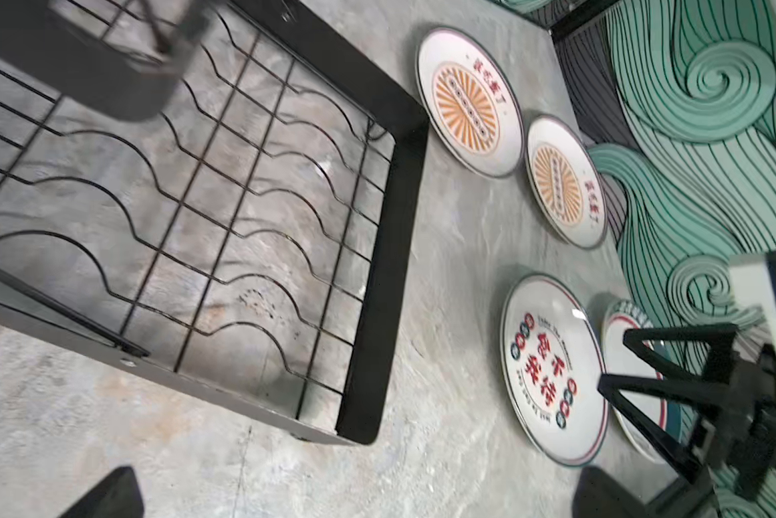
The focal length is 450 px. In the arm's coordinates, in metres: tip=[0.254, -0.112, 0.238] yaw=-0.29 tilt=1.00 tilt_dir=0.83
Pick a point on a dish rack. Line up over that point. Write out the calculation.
Dish rack: at (176, 221)
Going straight down, the gripper lands at: (133, 453)
Error right in the picture ~ 0.002 m
Error up in the picture ~ 0.136 m
Picture right, in the arm's axes = (cos(yaw), sin(yaw)) = (cos(-0.29), sin(-0.29)) = (0.958, -0.286)
Picture up, in the arm's axes = (-sin(yaw), cos(yaw)) = (0.286, 0.958)
Move = error right * picture right + error up * picture up = 0.002 * (0.958, -0.286) + 0.136 * (0.286, 0.958) = (0.041, 0.130) m
New position = tip + move = (0.254, -0.112) + (0.041, 0.130) = (0.295, 0.018) m
Length of the move = sqrt(0.041**2 + 0.130**2) = 0.136 m
Lined up before the move (within 0.02 m)? 0.136 >= 0.02, so no
